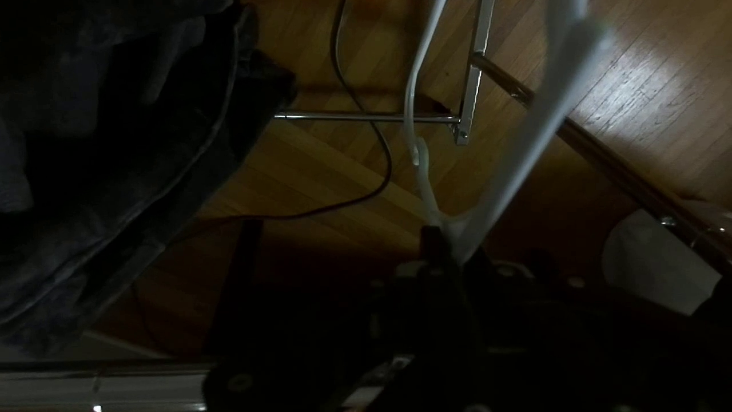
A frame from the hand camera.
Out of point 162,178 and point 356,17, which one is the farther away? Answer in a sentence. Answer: Of point 162,178 and point 356,17, the one farther from the camera is point 356,17.
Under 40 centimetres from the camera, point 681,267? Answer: nope
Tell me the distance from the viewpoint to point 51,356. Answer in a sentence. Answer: The z-distance from the camera to point 51,356 is 40.8 centimetres.
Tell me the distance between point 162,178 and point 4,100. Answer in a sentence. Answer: The distance from point 162,178 to point 4,100 is 19.7 centimetres.
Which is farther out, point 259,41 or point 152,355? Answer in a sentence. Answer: Of point 259,41 and point 152,355, the one with the larger depth is point 152,355.
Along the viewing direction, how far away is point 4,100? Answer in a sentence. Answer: Point 4,100 appears at a camera distance of 30.0 centimetres.
